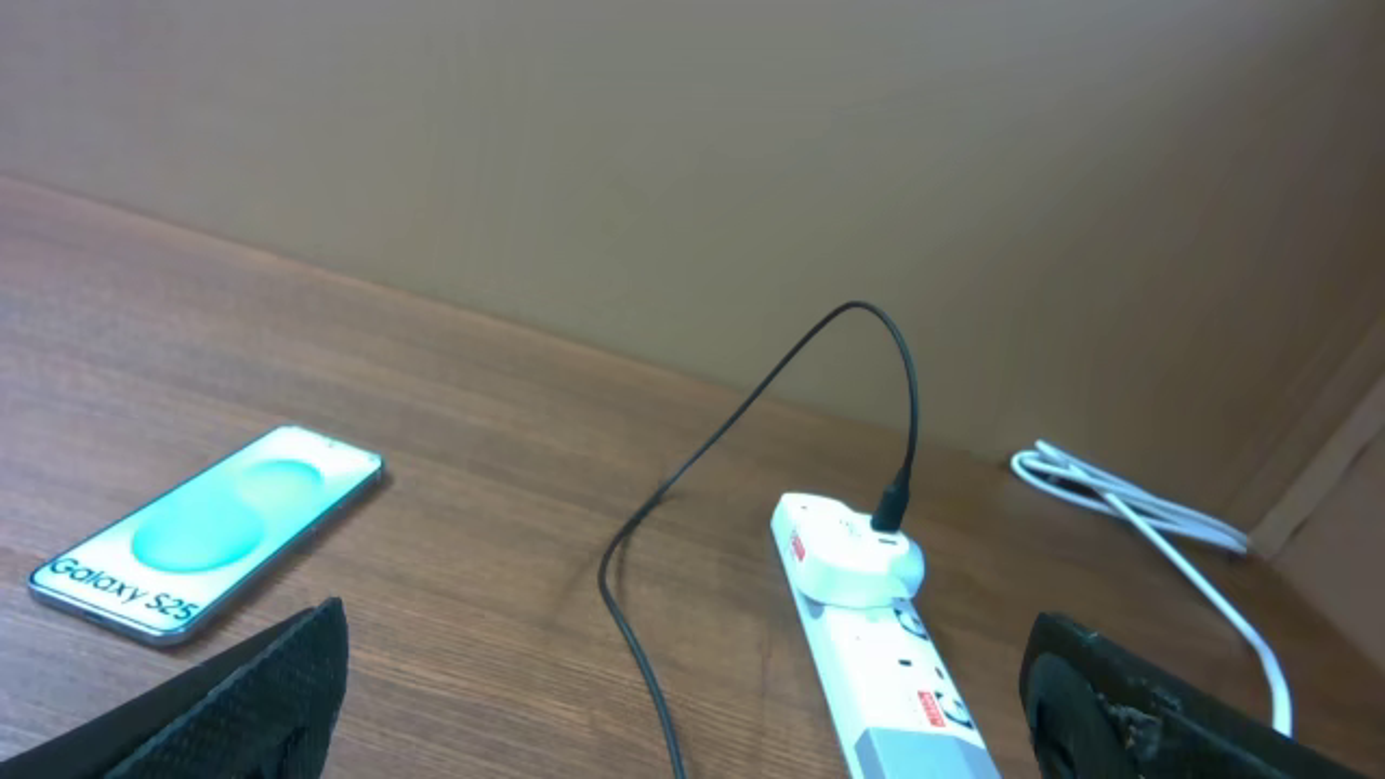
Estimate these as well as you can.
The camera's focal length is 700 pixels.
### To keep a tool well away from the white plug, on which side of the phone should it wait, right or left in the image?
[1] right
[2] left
2

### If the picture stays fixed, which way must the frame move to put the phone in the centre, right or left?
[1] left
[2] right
1

